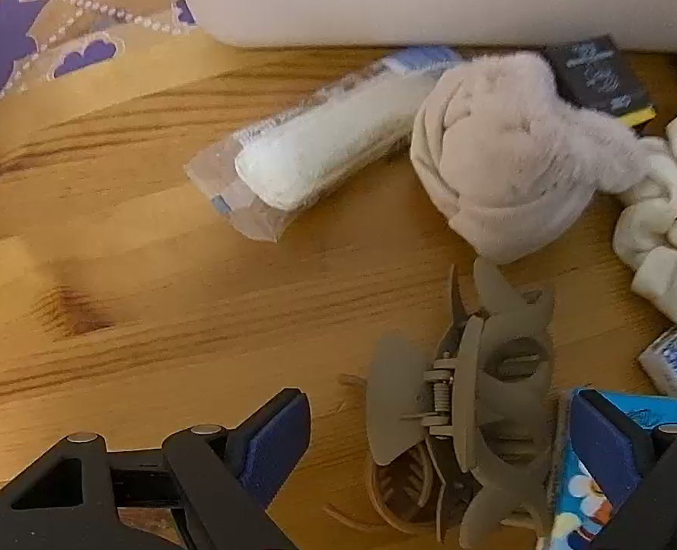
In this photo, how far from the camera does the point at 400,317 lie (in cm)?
17.8

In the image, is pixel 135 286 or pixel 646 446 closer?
pixel 646 446

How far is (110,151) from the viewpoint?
0.672 ft

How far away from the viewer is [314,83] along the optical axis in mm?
204

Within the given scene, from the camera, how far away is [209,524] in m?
0.07

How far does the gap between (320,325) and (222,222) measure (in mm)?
59

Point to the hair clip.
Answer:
[467,406]

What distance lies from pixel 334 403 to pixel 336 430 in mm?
10

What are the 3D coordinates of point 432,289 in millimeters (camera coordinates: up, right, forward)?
(-6, 37, 180)

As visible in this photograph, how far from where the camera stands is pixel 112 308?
0.610ft

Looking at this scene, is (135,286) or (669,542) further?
(135,286)

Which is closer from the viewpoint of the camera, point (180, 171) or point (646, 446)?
point (646, 446)

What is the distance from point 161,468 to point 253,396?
0.284 ft

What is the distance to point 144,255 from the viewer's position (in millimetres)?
191

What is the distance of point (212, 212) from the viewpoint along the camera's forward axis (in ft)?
0.63

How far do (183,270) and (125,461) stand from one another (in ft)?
0.36

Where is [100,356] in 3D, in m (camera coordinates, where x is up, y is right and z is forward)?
(-0.034, -0.103, 0.181)

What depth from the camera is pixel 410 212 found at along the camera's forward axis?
188 mm
